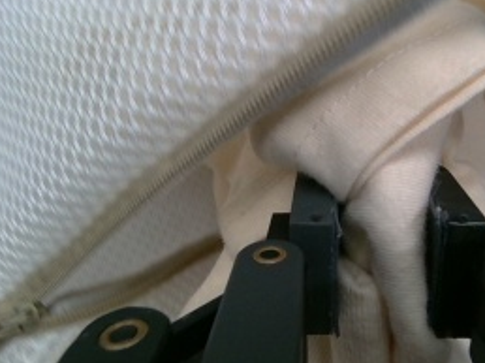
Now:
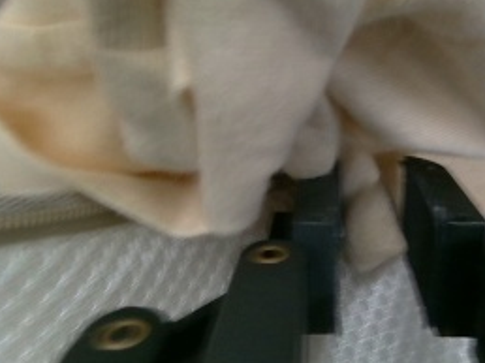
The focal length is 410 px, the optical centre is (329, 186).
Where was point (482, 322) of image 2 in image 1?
on the gripper
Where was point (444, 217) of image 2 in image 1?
on the gripper
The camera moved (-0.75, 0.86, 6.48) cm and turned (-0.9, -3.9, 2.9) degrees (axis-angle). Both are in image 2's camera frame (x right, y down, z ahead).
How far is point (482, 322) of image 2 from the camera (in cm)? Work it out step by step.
In image 1: it moves with the camera, so can't triangulate
Estimated depth: about 7.6 cm
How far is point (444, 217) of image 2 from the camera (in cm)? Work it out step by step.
In image 1: it moves with the camera, so can't triangulate
Estimated depth: about 7.8 cm
